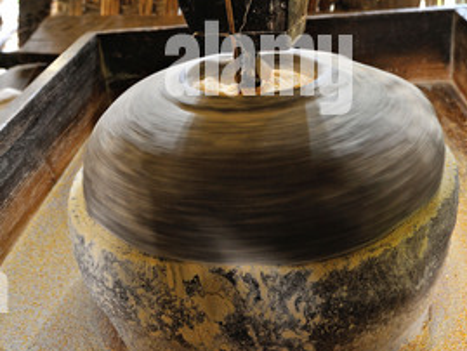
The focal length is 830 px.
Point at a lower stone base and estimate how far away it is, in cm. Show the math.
Position in the image: (261, 301)
Edge pixels: (91, 315), (431, 287)
Size in pixels = sqrt((431 - 91)**2 + (315 - 287)**2) = 341 px
Real size ~ 52.4 cm
Depth = focal length * real size / size in pixels = 830 * 52.4 / 341 = 127.5 cm
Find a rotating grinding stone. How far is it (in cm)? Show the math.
Position in the image: (264, 223)
Edge pixels: (77, 247), (455, 195)
Size in pixels = sqrt((455 - 77)**2 + (247 - 195)**2) = 382 px
Real size ~ 58.6 cm
Depth = focal length * real size / size in pixels = 830 * 58.6 / 382 = 127.3 cm
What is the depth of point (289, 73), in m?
1.514
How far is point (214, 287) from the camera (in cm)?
123.4
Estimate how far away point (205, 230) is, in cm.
122.5
